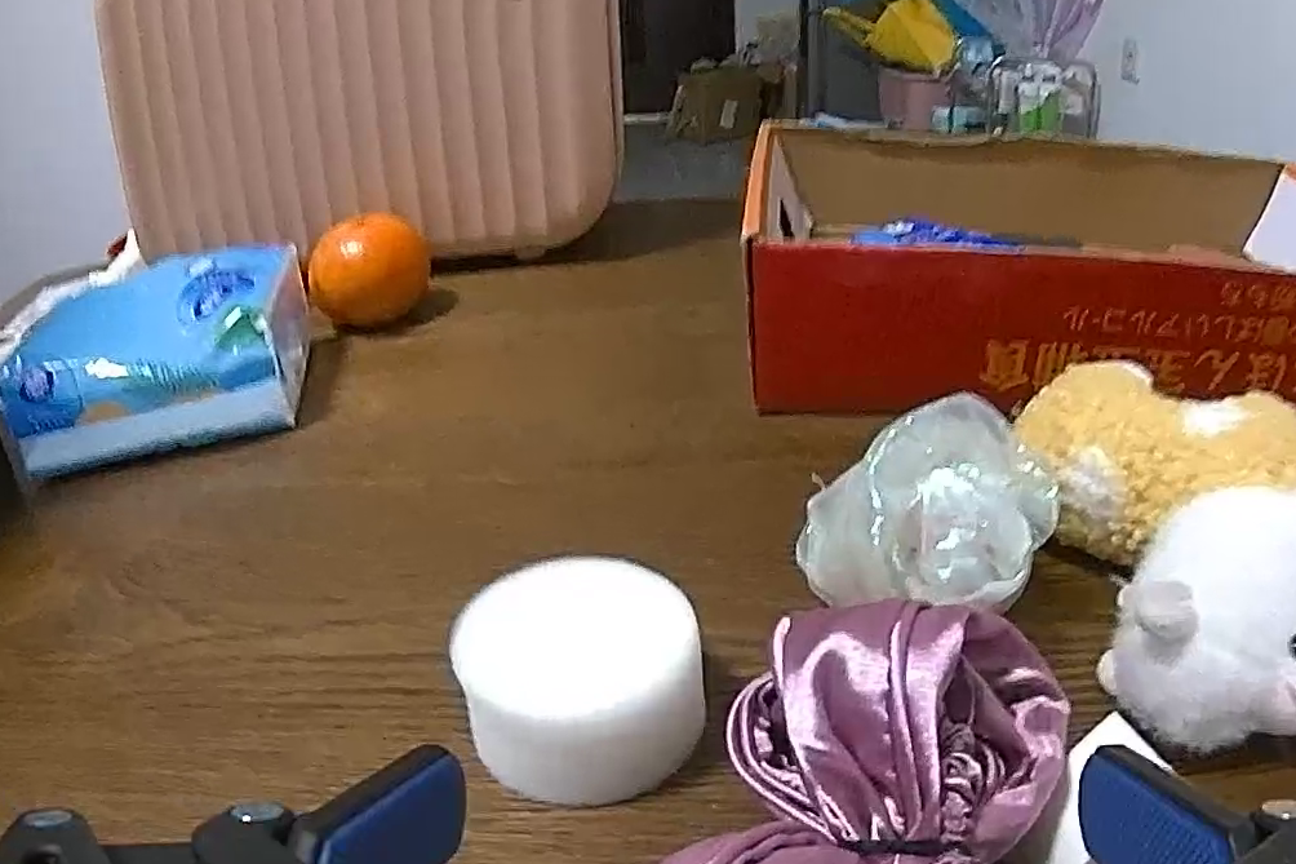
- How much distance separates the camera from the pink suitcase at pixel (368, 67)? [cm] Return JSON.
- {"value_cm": 45}
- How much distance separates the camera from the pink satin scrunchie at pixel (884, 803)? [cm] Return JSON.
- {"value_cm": 17}
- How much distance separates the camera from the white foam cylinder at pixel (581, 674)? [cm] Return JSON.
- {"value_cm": 21}
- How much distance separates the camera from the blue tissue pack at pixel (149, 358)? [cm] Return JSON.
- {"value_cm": 34}
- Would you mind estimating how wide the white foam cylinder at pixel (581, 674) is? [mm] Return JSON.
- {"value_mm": 56}
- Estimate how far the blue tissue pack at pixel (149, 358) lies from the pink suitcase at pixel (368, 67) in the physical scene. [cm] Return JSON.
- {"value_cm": 21}
